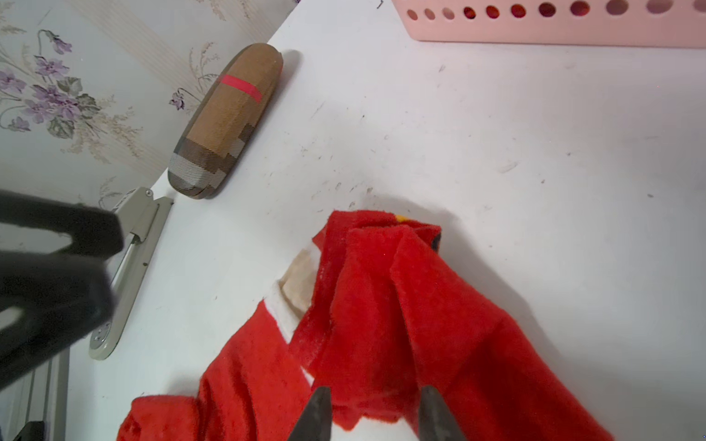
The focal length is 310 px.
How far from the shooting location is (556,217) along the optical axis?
0.427ft

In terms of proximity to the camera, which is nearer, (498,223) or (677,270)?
(677,270)

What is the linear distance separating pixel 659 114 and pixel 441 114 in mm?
101

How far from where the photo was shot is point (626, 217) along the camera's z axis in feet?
0.381

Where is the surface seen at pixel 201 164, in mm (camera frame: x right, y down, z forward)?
(-133, -46, 284)

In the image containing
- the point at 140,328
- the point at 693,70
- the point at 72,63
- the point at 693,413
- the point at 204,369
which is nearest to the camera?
the point at 693,413

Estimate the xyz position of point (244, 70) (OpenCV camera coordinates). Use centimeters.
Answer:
(-10.1, -13.2, 30.1)

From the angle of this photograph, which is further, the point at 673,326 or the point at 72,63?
the point at 72,63

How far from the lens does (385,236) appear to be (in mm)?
134

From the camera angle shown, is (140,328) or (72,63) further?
(72,63)

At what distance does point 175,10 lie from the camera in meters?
0.396

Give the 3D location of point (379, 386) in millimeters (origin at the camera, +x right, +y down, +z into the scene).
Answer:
(11, 59, 116)

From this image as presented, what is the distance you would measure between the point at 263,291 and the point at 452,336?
5.54 inches

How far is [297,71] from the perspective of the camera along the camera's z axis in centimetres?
31.9

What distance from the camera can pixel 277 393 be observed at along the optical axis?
0.543ft

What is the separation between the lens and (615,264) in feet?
0.367

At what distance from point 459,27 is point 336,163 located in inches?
4.48

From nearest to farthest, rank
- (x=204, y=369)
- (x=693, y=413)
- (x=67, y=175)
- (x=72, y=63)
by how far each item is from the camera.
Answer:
(x=693, y=413), (x=204, y=369), (x=72, y=63), (x=67, y=175)

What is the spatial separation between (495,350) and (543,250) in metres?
0.047

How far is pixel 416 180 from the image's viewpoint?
18.0 cm

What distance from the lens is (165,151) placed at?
17.93 inches

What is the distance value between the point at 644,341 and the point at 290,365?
5.96 inches

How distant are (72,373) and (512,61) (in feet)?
1.455
